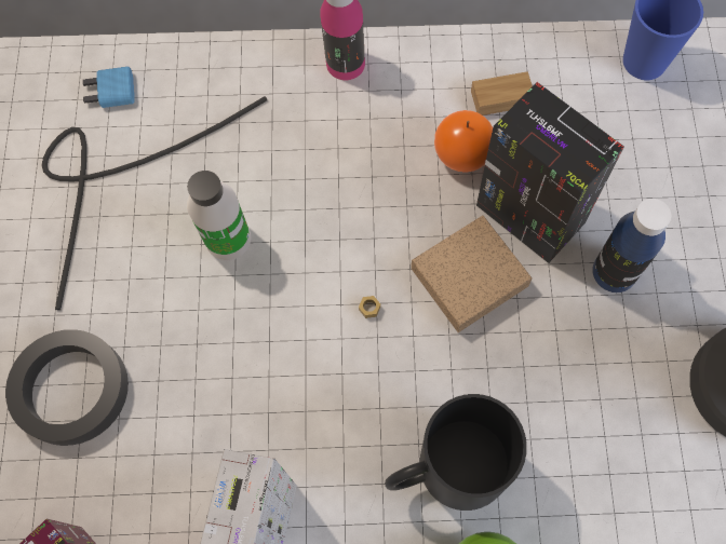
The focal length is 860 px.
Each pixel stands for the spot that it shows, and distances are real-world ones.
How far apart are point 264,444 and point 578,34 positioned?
0.574m

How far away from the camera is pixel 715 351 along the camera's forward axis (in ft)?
2.642

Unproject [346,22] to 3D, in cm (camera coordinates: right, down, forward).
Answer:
(-1.7, -25.2, 87.3)

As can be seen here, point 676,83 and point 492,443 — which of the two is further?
point 676,83

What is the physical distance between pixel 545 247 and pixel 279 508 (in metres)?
0.361

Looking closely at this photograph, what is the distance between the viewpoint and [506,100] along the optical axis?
0.926 m

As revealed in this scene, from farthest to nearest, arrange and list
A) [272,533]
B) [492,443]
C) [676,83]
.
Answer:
[676,83]
[492,443]
[272,533]

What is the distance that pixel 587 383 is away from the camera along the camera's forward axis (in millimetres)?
834

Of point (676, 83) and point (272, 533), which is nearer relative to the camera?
point (272, 533)

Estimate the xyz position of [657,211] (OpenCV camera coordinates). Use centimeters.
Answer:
(25.7, -5.3, 74.3)

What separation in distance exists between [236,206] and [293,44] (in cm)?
26.0

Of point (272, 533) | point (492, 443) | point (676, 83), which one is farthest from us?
point (676, 83)

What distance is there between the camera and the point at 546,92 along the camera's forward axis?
0.761 m

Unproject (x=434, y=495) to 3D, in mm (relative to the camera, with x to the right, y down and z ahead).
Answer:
(66, 205, 788)

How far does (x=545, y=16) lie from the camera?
142.2 centimetres

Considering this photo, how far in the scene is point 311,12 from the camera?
1403 mm

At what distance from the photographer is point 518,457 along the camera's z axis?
0.735m

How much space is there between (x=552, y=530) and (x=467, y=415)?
0.131 m

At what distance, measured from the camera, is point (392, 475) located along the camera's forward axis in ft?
2.386

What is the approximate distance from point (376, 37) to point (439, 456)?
477 millimetres

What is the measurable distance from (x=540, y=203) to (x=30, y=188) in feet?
1.745

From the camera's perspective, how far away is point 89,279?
889 mm
